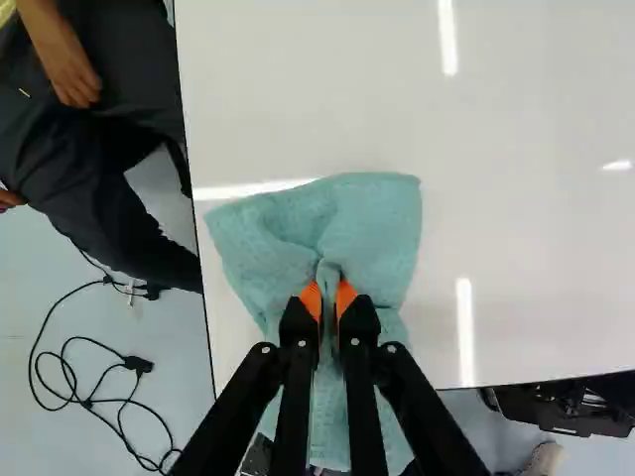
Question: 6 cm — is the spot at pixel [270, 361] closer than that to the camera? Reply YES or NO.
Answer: NO.

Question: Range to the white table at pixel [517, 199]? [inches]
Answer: ~7.6 in.

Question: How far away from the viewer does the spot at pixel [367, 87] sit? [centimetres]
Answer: ~19.3 cm.

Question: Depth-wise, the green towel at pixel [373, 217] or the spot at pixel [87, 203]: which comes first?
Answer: The green towel at pixel [373, 217].

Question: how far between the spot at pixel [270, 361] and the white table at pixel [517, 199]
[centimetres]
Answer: ~22.1 cm.

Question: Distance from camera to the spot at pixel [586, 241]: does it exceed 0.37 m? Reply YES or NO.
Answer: NO.

